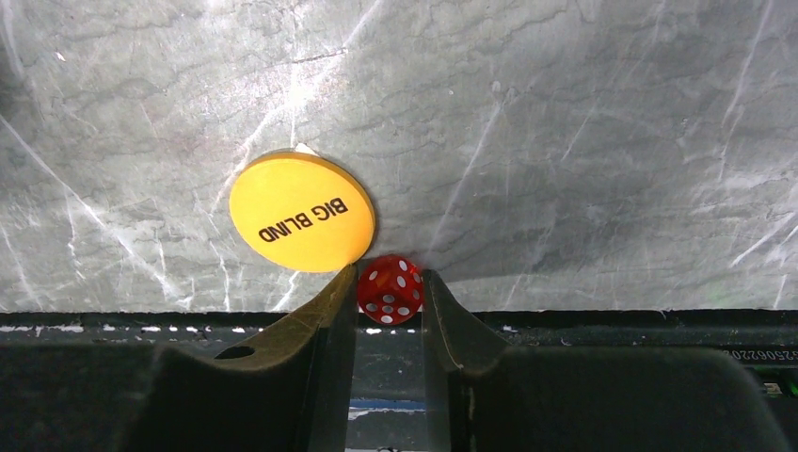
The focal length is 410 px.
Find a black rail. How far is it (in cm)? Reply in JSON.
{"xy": [612, 325], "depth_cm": 16.4}
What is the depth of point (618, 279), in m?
0.146
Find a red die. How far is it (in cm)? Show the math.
Location: (390, 289)
Opposite edges: (391, 255), (391, 325)
Apparent size = 325 - 255 = 70 px
Actual size ~ 2.5 cm
Distance = focal length * actual size / apparent size = 410 * 2.5 / 70 = 14.6 cm
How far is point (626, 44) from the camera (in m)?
0.097
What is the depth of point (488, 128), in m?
0.113
